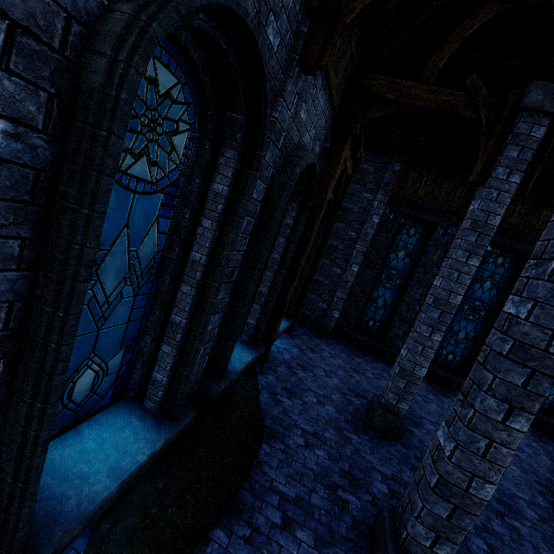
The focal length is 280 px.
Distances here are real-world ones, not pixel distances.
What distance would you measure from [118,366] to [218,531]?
2170mm

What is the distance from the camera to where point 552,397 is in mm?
9484

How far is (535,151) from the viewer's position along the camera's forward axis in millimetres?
4988

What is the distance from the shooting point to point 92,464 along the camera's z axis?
2.68 meters

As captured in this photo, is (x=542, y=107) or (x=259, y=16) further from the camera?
(x=542, y=107)

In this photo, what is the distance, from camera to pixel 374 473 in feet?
15.8

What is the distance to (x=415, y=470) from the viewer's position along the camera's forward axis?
17.3 ft

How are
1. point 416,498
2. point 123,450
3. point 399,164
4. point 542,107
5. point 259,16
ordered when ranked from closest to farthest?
point 259,16, point 123,450, point 416,498, point 542,107, point 399,164

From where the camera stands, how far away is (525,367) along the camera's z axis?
8.66ft

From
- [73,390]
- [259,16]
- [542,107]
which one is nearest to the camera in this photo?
[259,16]

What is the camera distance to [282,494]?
12.5 feet

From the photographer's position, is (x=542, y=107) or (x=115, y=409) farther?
(x=542, y=107)

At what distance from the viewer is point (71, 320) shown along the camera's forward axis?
61.7 inches

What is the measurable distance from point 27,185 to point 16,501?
197 centimetres

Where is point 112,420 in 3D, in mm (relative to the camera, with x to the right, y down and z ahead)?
(-1883, 1644, 3180)

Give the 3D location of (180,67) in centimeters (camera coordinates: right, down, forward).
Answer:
(-83, -181, 239)

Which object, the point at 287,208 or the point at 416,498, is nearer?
the point at 416,498

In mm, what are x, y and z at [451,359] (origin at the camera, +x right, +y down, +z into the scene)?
(6484, 3073, 10297)

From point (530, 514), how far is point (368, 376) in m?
4.22

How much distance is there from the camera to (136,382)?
11.4ft

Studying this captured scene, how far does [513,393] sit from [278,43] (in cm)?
424

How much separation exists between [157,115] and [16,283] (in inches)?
67.1

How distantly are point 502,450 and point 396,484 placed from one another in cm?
274
